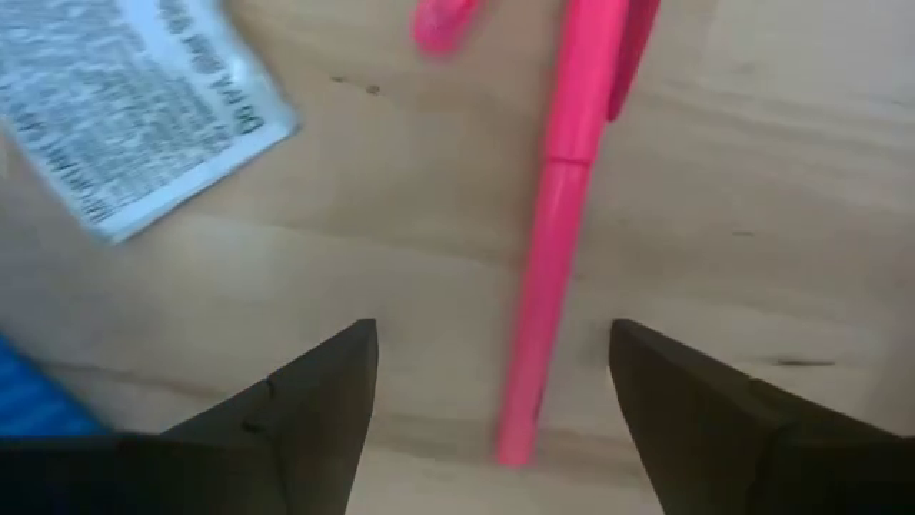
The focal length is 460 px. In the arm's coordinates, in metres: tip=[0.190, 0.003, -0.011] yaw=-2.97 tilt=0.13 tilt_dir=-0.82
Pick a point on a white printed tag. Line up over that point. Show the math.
White printed tag: at (145, 106)
Spot straight below the gripper: (497, 325)
Error right in the image ≈ -0.082 m
Error up in the image ≈ 0.053 m
Image right, in the arm's axes = (cos(yaw), sin(yaw)) = (cos(-2.97), sin(-2.97)) = (-0.985, -0.171)
Image up, in the arm's axes = (-sin(yaw), cos(yaw)) = (0.171, -0.985)
Move = error right · image right + error up · image up = -0.082 · (-0.985, -0.171) + 0.053 · (0.171, -0.985) = (0.090, -0.038) m
Goal = tip + move = (0.190, 0.003) + (0.090, -0.038) = (0.280, -0.035) m
Distance to move = √(0.090² + (-0.038)²) = 0.098 m
Already lined up (within 0.02 m)? 0.098 ≥ 0.02, so no
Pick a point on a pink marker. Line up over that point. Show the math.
Pink marker: at (608, 23)
Spot straight below the gripper: (497, 325)
Error right in the image ≈ 0.020 m
Error up in the image ≈ 0.068 m
Image right, in the arm's axes = (cos(yaw), sin(yaw)) = (cos(-2.97), sin(-2.97)) = (-0.985, -0.171)
Image up, in the arm's axes = (-sin(yaw), cos(yaw)) = (0.171, -0.985)
Move = error right · image right + error up · image up = 0.020 · (-0.985, -0.171) + 0.068 · (0.171, -0.985) = (-0.008, -0.070) m
Goal = tip + move = (0.190, 0.003) + (-0.008, -0.070) = (0.182, -0.067) m
Distance to move = √((-0.008)² + (-0.070)²) = 0.070 m
Already lined up (within 0.02 m)? 0.070 ≥ 0.02, so no
